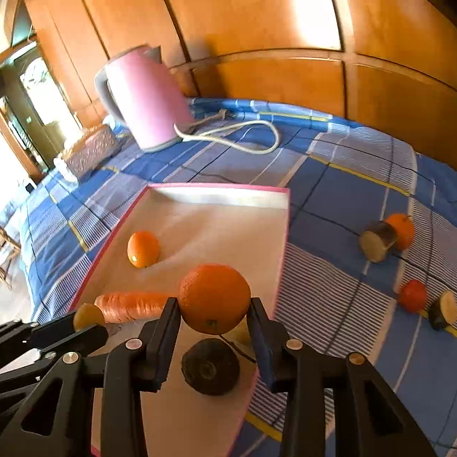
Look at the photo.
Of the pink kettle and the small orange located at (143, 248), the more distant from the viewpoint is the pink kettle.
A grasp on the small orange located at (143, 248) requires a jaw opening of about thirty-five millimetres.
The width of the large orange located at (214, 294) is thirty-eight millimetres.
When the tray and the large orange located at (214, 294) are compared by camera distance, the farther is the tray.
